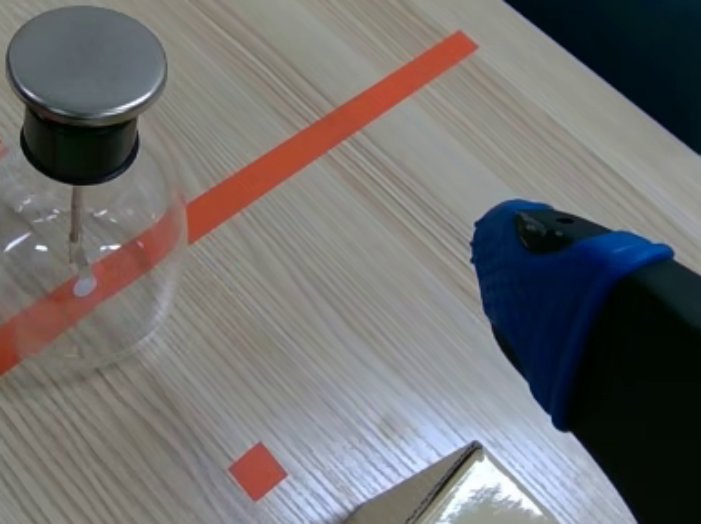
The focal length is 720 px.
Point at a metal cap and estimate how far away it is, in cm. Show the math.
Pixel: (86, 66)
Edges: (8, 66), (166, 66)
Apparent size = 166 - 8 = 158 px
Physical size: about 4.8 cm
Distance = focal length * physical size / apparent size = 720 * 4.8 / 158 = 21.9 cm
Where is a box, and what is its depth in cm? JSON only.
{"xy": [463, 508], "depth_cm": 21.8}
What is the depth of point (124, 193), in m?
0.26
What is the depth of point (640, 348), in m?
0.08
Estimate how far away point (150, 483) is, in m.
0.30
